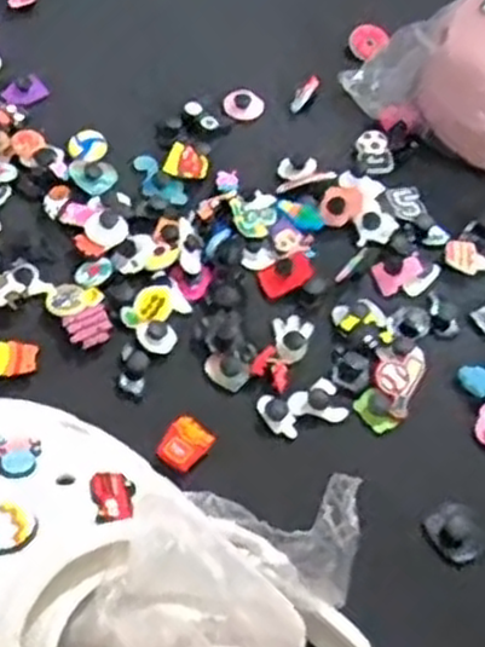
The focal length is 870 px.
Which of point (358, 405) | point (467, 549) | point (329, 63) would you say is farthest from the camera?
point (329, 63)

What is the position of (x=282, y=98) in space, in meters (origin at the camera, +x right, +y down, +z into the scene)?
(0.027, -0.152, 0.580)

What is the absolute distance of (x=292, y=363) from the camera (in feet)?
1.539

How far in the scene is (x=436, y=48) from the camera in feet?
1.799

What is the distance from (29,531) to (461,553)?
208 millimetres

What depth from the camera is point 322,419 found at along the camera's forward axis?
18.03 inches

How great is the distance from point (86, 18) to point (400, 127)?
237 mm

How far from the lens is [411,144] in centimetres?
56.9

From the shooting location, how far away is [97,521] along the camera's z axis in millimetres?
318

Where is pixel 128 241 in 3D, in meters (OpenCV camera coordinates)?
(-0.066, -0.048, 0.499)

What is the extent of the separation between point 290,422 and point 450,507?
8.5cm

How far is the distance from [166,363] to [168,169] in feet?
0.449

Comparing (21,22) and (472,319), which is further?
(21,22)

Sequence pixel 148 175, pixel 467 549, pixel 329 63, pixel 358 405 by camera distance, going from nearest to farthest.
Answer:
1. pixel 467 549
2. pixel 358 405
3. pixel 148 175
4. pixel 329 63

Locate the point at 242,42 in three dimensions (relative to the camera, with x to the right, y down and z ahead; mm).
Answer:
(0, -198, 601)

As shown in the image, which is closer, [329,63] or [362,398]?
[362,398]

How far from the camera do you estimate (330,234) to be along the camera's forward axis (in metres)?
0.519

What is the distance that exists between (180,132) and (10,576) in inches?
13.05

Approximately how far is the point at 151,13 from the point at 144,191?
15.9 cm

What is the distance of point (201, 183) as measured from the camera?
1.749ft

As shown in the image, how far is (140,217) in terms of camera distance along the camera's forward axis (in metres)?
0.514

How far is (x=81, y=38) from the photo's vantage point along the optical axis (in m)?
0.597

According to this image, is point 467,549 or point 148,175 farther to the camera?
point 148,175
